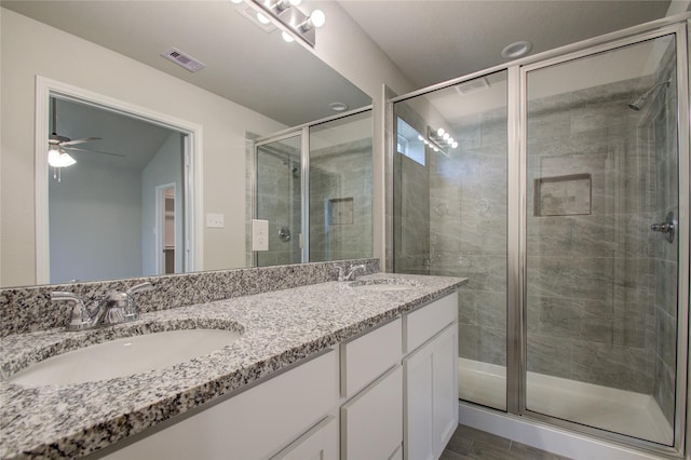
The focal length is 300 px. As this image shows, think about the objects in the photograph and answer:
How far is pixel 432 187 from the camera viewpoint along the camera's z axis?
2.58m

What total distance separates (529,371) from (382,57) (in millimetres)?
2360

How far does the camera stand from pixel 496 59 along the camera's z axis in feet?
7.43

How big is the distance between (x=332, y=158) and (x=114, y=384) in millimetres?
1465

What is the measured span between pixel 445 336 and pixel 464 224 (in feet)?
4.36

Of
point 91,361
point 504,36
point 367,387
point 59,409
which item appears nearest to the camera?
point 59,409

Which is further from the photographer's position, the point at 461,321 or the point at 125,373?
the point at 461,321

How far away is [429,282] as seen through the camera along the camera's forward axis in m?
1.54

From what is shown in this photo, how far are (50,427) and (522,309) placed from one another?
1.96 meters

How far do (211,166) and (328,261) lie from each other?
0.77 m

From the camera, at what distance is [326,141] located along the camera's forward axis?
65.2 inches

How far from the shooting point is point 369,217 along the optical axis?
2.00 m

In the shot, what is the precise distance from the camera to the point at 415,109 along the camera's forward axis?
2293 mm

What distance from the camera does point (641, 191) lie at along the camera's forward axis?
189cm

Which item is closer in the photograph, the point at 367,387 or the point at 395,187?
the point at 367,387

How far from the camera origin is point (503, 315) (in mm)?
2291

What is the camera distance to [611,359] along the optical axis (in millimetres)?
2035

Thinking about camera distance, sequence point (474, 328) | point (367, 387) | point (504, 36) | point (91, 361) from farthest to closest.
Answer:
point (474, 328) → point (504, 36) → point (367, 387) → point (91, 361)

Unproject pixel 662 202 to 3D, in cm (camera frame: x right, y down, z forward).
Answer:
(174, -15, 166)

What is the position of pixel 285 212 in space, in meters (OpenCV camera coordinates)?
(-0.28, -0.08, 1.39)

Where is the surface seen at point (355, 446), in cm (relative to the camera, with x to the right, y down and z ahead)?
(3, 55, 77)

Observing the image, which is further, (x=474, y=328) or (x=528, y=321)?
(x=474, y=328)

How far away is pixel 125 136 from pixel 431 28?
6.16 ft
